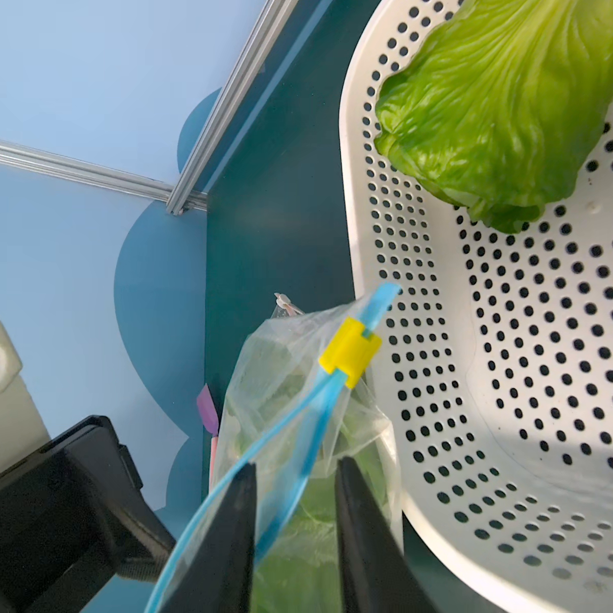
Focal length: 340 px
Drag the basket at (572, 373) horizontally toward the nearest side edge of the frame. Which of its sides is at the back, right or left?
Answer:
Left.
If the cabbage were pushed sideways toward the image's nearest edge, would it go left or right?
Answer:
Right.
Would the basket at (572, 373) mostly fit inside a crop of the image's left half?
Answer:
No.
